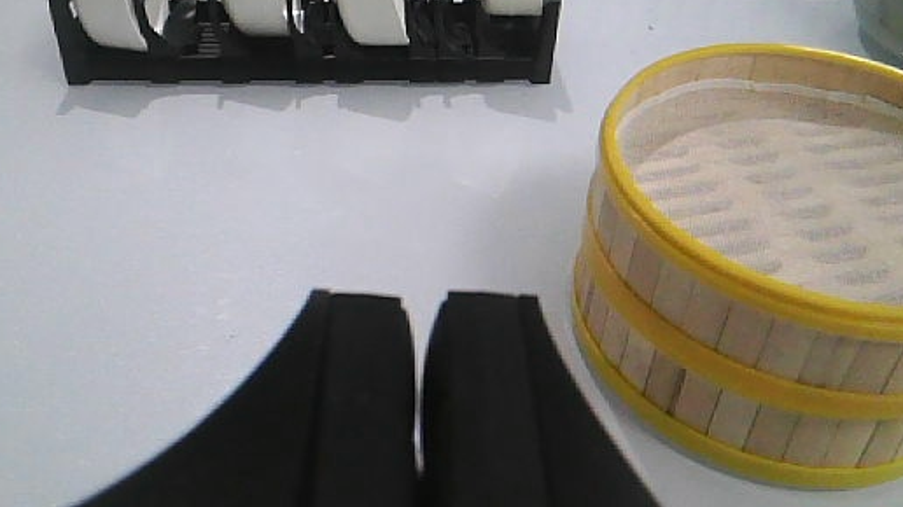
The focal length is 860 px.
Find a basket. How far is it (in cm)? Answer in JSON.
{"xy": [779, 257], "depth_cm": 43.1}
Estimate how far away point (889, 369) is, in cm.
37.5
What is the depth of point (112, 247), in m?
0.558
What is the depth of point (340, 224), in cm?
58.3
